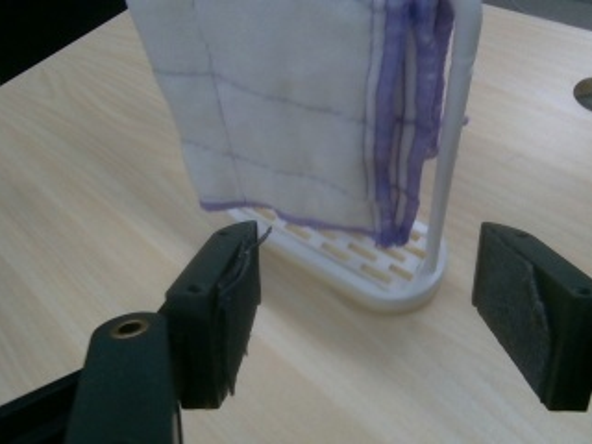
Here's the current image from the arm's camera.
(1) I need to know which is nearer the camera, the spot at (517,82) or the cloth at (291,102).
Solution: The cloth at (291,102), by the look of it.
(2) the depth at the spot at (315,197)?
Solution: About 8.0 in from the camera.
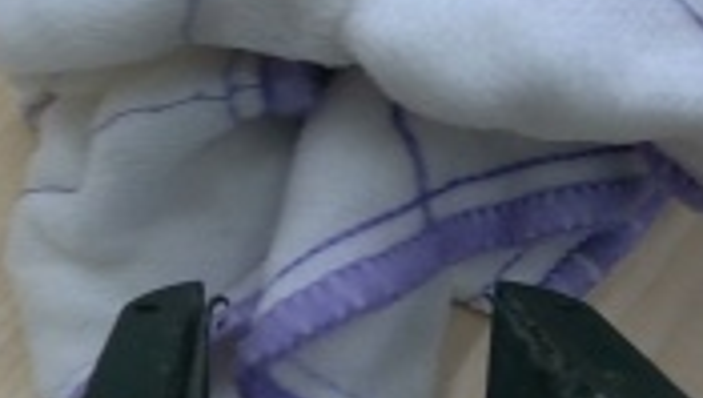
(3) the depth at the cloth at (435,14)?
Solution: About 3.7 in from the camera.
